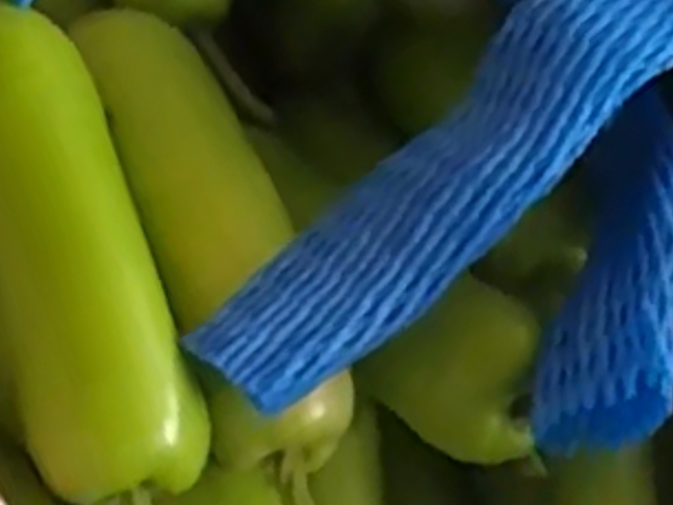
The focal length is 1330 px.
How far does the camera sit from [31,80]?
463 mm

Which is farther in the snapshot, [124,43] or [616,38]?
[124,43]

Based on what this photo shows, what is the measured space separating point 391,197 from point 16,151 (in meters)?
0.13

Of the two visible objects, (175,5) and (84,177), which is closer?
(84,177)

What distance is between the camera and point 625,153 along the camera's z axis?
19.64 inches

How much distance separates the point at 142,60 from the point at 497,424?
0.21m

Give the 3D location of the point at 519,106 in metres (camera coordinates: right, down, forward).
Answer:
(0.063, -0.051, 0.466)

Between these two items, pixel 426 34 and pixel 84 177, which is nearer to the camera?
pixel 84 177

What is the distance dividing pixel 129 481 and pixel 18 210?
0.354ft

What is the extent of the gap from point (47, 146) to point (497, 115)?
15.7 centimetres

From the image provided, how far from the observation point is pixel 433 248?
1.464 feet

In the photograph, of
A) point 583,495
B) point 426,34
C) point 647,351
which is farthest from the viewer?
point 426,34

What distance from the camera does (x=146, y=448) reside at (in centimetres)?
41.9

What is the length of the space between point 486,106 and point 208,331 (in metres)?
0.13

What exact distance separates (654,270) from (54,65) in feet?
0.71

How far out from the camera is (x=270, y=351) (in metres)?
0.43

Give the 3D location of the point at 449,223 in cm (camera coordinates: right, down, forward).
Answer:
(3.7, -1.0, 44.8)

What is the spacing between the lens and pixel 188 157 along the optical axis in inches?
21.26

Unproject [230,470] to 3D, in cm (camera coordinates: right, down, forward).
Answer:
(-3.6, 7.4, 45.1)

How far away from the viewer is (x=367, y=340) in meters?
0.44

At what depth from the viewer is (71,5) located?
0.56m

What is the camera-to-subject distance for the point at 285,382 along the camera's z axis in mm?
423

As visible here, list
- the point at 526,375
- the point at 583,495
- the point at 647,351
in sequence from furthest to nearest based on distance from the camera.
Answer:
the point at 583,495
the point at 526,375
the point at 647,351
